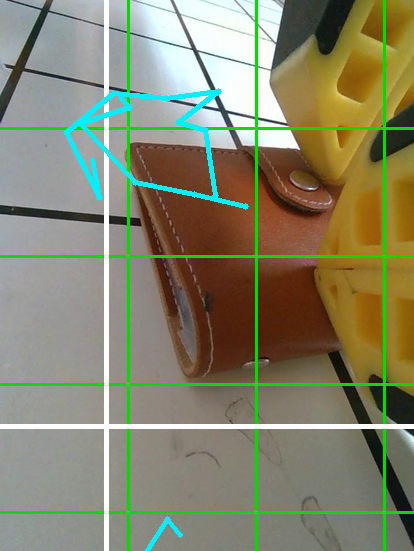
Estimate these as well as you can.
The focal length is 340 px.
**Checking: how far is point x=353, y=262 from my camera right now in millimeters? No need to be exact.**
approx. 69 mm

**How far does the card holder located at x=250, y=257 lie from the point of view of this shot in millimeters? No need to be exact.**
approx. 84 mm

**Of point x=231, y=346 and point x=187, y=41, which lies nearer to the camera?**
point x=231, y=346

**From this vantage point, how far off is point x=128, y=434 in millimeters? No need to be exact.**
approx. 66 mm

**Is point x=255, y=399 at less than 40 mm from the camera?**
nope

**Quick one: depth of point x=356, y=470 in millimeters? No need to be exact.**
approx. 74 mm

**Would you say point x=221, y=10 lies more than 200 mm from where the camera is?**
yep

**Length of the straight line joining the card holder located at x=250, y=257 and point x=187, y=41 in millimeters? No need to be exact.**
approx. 251 mm

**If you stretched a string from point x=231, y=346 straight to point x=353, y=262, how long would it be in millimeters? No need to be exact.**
approx. 30 mm

